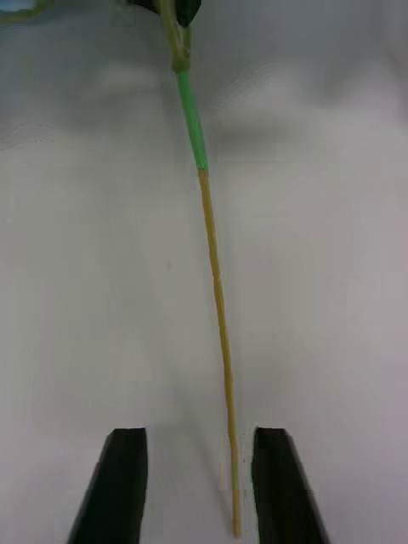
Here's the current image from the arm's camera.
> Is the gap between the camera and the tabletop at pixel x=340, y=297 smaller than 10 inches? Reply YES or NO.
YES.
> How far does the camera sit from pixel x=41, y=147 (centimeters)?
About 12 centimeters.
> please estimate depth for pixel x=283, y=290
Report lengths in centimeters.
About 14 centimeters.
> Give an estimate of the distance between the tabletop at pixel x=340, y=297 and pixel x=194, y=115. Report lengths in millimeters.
About 101 millimeters.
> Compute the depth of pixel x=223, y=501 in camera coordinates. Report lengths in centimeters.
About 14 centimeters.
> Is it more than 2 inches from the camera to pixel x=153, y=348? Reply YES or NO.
YES.
